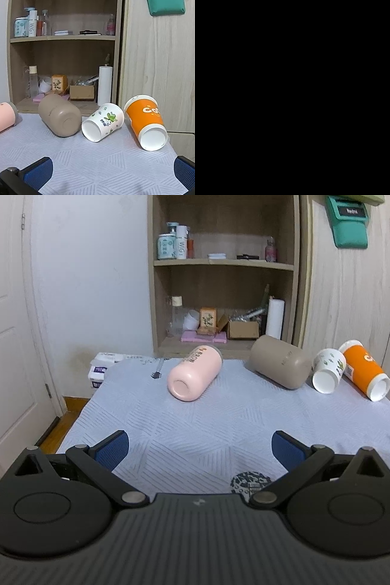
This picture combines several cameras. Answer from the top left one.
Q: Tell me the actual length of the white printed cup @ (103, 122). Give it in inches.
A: 4.0 inches
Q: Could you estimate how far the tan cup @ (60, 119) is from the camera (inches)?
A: 14.8 inches
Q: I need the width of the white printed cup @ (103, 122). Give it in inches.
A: 2.3 inches
